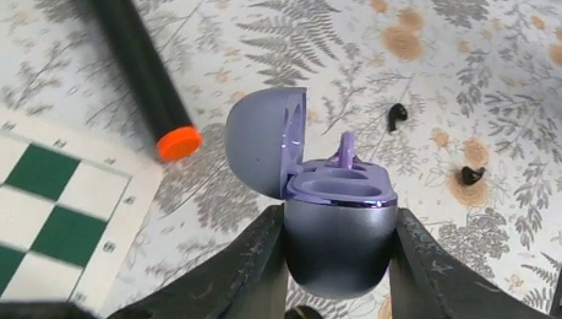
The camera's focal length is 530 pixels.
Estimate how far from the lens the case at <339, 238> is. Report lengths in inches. 4.6 inches.
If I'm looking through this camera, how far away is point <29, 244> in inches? 14.4 inches.
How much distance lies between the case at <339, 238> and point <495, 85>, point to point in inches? 19.5 inches.
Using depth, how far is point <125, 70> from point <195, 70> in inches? 2.6 inches.
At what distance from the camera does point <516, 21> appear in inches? 24.3 inches.
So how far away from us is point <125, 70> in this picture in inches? 16.6 inches.
